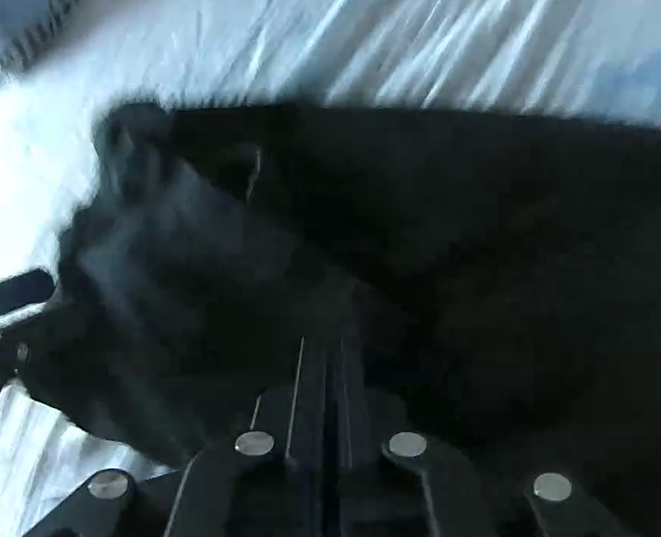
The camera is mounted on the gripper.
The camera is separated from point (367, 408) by 9.2 centimetres.
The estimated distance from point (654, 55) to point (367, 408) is 17.4 centimetres.
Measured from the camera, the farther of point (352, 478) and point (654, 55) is point (654, 55).
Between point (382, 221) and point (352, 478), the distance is 10.6 centimetres.
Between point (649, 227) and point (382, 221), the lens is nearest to point (649, 227).
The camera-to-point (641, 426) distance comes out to 11.3 centimetres.
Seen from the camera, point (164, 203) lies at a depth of 19.1 centimetres.
